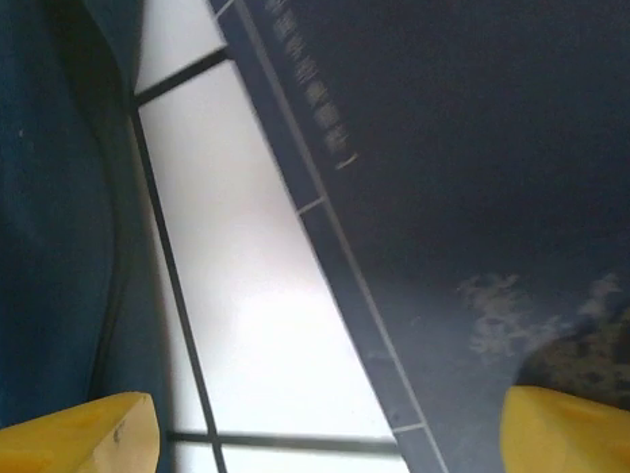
To line up with the bag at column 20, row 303, the gripper must shift left.
Measured along the approach axis, the fingertips are short of the bag by 36 mm.
